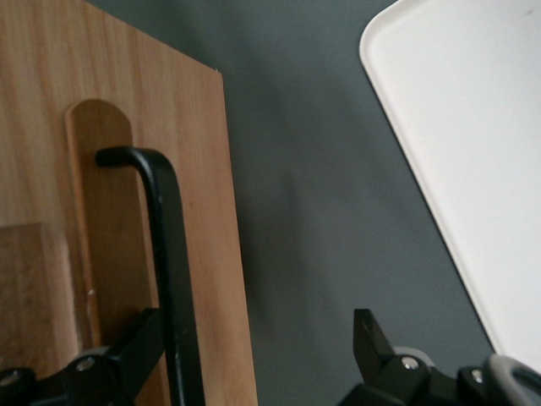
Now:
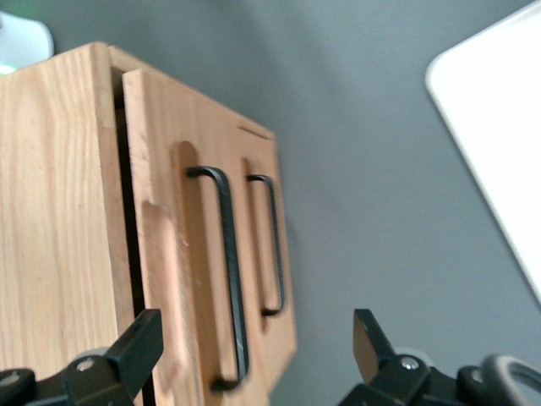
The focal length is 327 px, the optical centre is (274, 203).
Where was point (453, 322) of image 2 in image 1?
hidden
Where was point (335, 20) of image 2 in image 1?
out of view
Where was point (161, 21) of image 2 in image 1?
out of view
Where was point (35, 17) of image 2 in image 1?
out of view
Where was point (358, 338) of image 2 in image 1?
on the gripper
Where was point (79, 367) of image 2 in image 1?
on the gripper
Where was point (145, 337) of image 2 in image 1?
on the gripper
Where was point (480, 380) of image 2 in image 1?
on the gripper
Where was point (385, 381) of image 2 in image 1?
on the gripper
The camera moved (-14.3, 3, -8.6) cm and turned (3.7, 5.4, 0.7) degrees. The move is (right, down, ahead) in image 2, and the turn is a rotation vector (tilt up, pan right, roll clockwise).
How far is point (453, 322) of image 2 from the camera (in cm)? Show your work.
Match in image 1: hidden, so can't triangulate
Depth by eye ≈ 44.0 cm
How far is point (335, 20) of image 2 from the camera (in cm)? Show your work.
Match in image 1: out of view, so can't triangulate
Depth by eye ≈ 47.9 cm
